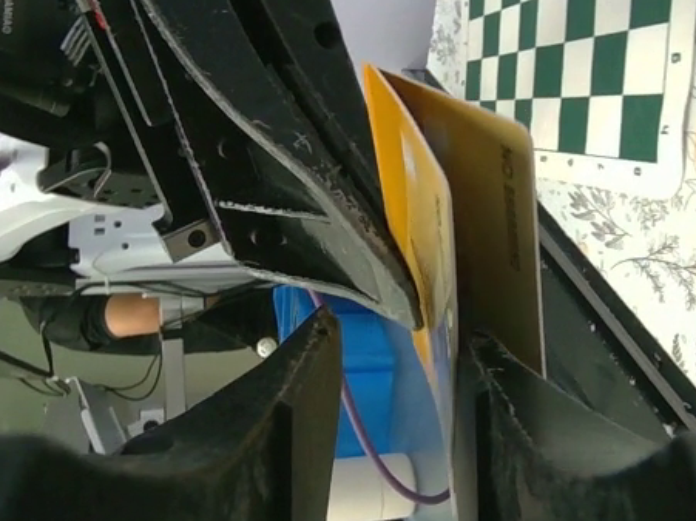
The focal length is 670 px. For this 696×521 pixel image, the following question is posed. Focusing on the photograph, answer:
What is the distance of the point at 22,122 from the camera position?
10.43 inches

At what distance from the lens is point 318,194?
0.557 ft

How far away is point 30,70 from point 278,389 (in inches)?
7.86

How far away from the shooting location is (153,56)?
18.6cm

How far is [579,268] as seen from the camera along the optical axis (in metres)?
0.433

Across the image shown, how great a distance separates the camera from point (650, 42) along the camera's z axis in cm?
34.9

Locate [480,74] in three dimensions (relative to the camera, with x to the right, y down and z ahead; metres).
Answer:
(0.119, -0.167, 0.585)

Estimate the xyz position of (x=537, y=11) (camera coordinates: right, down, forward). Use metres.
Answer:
(0.140, -0.184, 0.475)

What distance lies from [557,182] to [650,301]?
0.125 metres

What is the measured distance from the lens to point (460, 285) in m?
0.134

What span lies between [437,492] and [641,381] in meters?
0.408

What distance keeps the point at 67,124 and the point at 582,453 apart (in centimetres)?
28.5

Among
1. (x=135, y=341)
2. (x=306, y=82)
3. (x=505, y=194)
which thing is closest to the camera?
(x=505, y=194)

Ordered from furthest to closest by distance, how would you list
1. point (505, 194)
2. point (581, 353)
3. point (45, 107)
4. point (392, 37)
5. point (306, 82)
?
point (392, 37) > point (581, 353) > point (45, 107) > point (306, 82) > point (505, 194)

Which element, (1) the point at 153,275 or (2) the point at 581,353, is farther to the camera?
(1) the point at 153,275

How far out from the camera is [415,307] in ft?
0.519

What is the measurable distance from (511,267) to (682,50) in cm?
27.3

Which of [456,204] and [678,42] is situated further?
[678,42]

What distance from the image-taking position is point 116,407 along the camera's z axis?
98.1 cm

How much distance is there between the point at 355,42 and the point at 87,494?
31.90 inches

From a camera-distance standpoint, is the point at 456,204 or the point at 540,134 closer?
the point at 456,204

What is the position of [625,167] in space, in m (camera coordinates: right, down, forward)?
(0.162, -0.054, 0.376)

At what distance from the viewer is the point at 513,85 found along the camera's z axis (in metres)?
0.518
